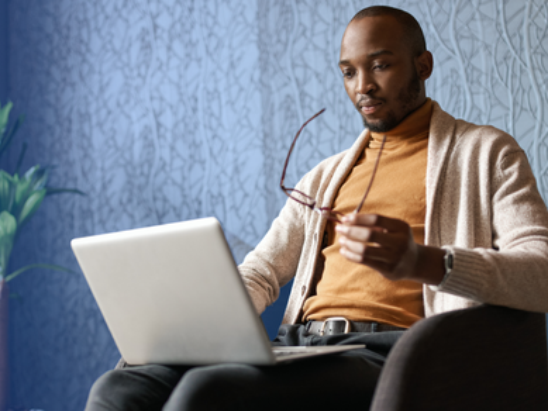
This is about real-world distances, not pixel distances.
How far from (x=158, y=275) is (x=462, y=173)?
0.64 m

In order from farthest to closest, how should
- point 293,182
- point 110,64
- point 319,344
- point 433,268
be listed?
point 110,64 > point 293,182 > point 319,344 > point 433,268

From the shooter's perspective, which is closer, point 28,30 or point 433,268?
point 433,268

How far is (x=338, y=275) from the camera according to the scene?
1.34 m

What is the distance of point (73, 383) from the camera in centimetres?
304

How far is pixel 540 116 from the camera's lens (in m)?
2.16

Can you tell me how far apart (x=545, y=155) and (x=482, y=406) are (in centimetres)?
141

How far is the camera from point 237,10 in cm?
280

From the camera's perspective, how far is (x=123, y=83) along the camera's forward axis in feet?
10.1

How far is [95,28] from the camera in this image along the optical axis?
3155 mm

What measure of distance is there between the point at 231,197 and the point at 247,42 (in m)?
0.65

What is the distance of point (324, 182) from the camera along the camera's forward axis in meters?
1.54

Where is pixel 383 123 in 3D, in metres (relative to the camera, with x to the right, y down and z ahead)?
(0.24, -0.18, 1.43)

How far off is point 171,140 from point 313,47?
30.6 inches

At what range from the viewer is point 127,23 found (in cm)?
307

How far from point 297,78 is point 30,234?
1.57m

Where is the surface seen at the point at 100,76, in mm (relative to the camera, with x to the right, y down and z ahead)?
(-823, -612, 3128)

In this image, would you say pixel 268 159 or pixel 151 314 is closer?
pixel 151 314

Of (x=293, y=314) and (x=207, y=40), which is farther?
(x=207, y=40)

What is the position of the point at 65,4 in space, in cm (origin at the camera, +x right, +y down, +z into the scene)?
(-102, -99, 323)

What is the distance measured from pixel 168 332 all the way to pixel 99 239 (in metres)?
0.18

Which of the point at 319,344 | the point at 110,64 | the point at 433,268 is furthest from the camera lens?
the point at 110,64

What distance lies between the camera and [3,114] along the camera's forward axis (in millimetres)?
2699
